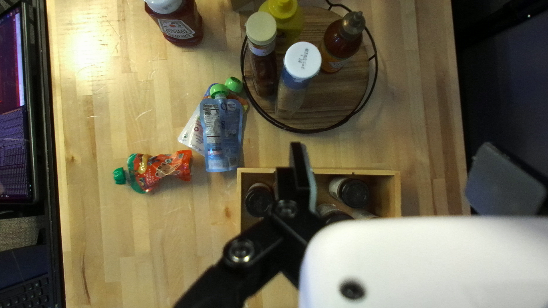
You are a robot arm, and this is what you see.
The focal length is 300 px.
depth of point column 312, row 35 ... 54 centimetres.
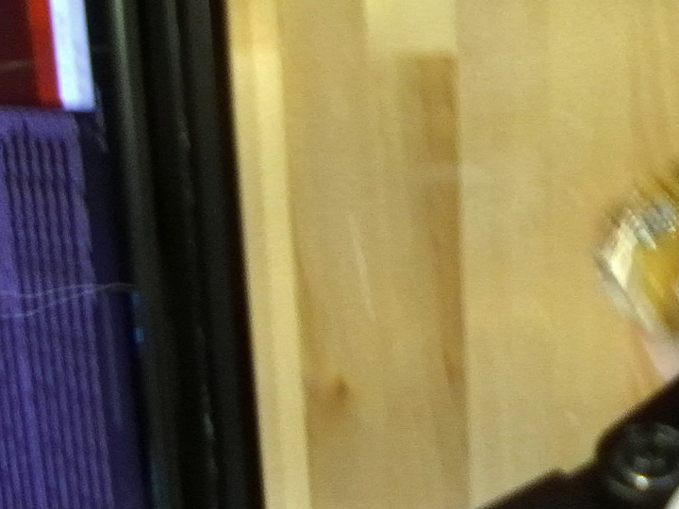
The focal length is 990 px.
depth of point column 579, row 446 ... 34 centimetres.
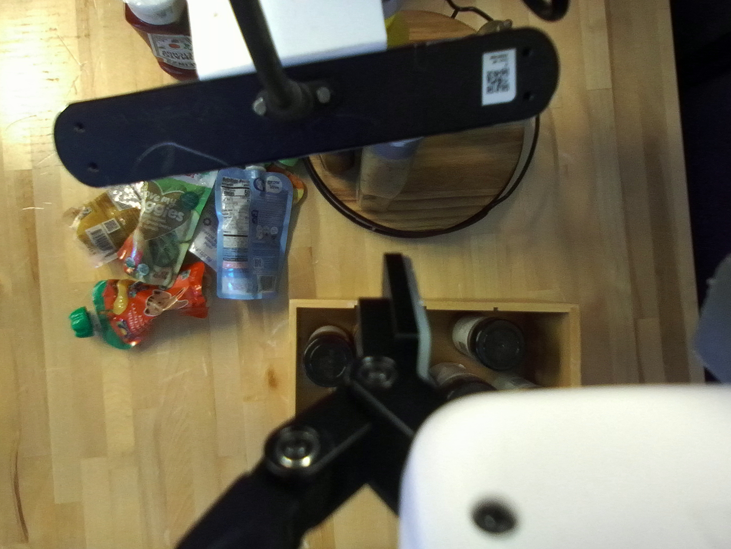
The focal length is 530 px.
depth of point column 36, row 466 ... 54 centimetres.
